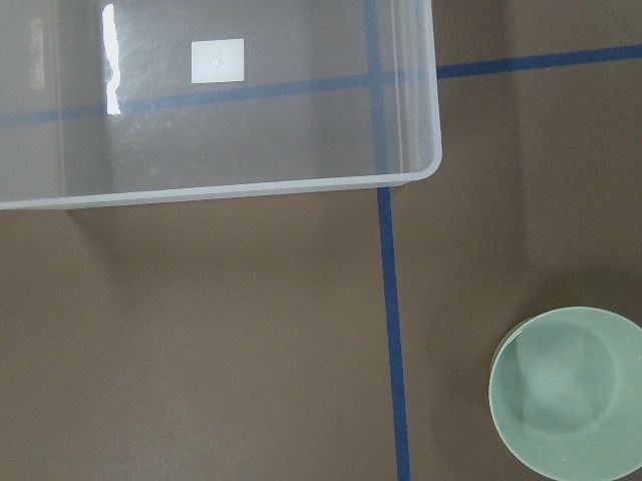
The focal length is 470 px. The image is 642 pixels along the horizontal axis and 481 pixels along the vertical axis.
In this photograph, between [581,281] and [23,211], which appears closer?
[581,281]

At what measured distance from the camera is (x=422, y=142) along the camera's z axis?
0.300 metres

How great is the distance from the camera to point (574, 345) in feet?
1.144

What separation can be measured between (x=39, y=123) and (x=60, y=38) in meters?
0.076

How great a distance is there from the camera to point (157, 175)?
1.268 feet

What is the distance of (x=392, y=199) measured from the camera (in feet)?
1.196

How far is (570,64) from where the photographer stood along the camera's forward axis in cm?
34.9

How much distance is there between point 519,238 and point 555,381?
11.0 centimetres

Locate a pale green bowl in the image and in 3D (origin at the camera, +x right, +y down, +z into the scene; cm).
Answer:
[566, 391], at (18.4, 11.1, 34.9)

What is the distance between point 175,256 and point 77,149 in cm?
12.5

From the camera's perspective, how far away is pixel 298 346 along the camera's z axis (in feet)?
1.222

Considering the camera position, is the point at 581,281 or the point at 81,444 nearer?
the point at 581,281

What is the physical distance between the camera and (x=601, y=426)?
34.2 centimetres

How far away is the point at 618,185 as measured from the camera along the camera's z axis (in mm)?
345

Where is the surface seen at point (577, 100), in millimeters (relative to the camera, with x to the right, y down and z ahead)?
(191, -107, 348)

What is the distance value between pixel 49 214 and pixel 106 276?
74 mm

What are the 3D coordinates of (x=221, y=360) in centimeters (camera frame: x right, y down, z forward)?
(-8.2, 9.5, 38.0)
